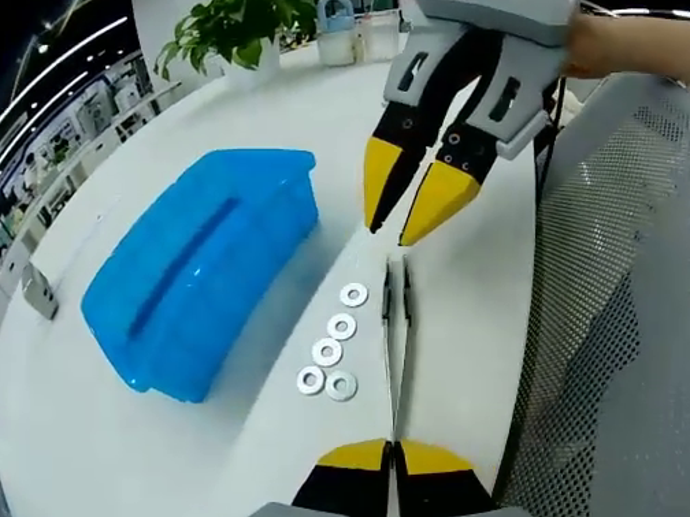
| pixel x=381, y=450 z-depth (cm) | 8.5 |
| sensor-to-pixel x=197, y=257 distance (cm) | 21.0 |
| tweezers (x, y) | x=388, y=302 |
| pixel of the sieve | Not in view |
